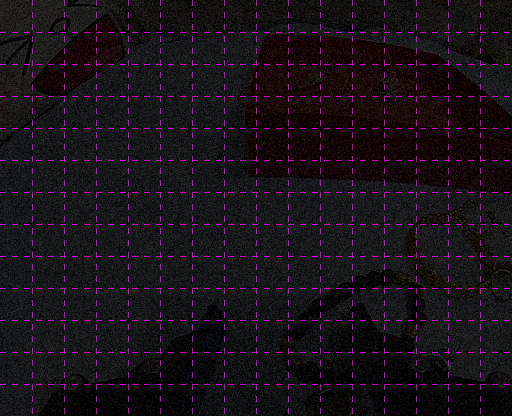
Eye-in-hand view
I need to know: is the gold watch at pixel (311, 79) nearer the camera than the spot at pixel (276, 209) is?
No
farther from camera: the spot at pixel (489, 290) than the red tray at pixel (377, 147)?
No
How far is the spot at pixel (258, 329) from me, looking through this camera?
120 millimeters
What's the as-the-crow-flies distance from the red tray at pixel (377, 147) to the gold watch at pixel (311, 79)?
170 millimeters
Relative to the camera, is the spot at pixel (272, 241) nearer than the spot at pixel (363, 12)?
Yes
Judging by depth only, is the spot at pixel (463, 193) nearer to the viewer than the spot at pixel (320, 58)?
Yes
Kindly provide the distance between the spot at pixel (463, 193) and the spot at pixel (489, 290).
86 millimeters
